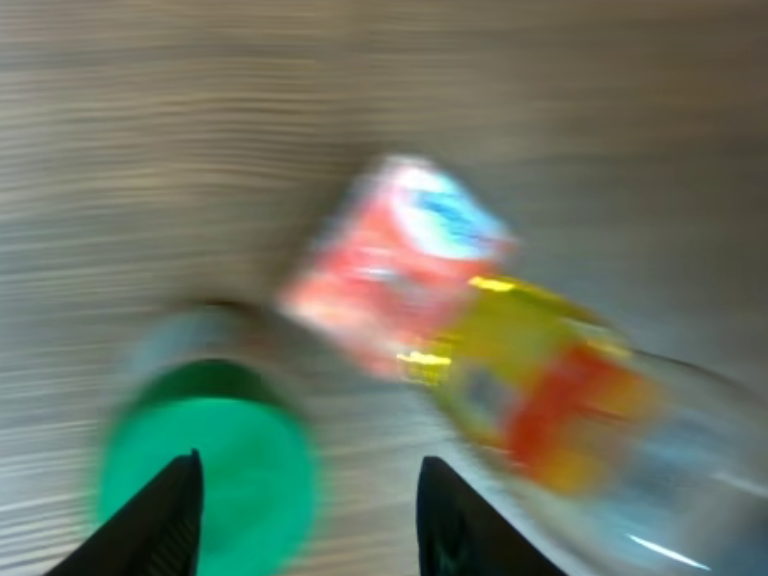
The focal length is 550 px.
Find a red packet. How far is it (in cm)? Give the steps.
Location: (377, 290)
Edges: (341, 348), (457, 185)
Size in pixels = sqrt((457 - 341)^2 + (348 - 185)^2) = 200 px
Actual size: about 7.6 cm
Depth = focal length * actual size / size in pixels = 550 * 7.6 / 200 = 20.9 cm
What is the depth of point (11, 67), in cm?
18.9
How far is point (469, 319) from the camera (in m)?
0.206
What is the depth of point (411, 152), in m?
0.221
